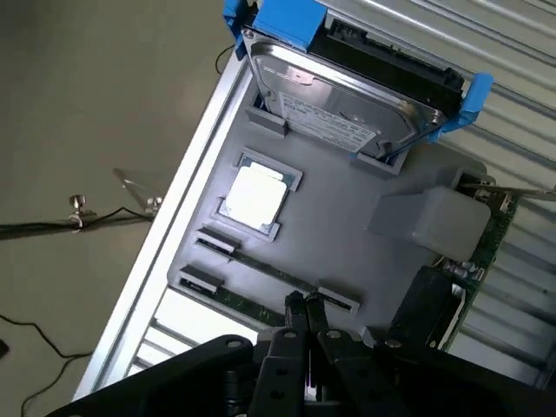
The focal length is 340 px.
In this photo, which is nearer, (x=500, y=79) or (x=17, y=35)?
(x=500, y=79)

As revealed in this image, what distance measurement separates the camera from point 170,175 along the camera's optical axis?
1.161 meters

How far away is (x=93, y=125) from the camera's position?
3.861ft

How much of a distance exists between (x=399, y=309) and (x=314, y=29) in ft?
0.704

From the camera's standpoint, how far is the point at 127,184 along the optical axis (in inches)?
45.21

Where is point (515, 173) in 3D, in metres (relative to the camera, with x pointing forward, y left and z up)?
(0.288, -0.203, 0.033)

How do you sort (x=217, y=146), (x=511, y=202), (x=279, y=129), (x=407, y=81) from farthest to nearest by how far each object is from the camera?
(x=217, y=146) → (x=279, y=129) → (x=511, y=202) → (x=407, y=81)

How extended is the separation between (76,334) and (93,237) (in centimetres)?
34.3

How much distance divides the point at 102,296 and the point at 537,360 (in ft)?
3.980

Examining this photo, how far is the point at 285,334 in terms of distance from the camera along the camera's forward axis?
0.372 ft

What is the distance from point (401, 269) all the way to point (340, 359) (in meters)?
0.215

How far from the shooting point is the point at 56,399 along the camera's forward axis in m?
1.173

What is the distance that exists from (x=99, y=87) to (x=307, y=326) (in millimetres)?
1315

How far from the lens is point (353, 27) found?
14.6cm

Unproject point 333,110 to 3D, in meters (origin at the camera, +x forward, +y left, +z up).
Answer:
(0.189, -0.031, 0.056)

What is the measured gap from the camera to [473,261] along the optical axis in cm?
22.1

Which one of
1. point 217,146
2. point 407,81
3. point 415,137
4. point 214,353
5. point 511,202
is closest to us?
point 214,353

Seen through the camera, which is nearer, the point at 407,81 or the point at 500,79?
the point at 407,81

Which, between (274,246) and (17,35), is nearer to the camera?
(274,246)

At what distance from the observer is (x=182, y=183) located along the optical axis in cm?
30.7

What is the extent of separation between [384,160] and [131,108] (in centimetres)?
112.3

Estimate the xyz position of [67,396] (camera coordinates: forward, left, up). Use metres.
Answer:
(1.171, 0.727, -0.638)

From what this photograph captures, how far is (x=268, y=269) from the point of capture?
0.291m
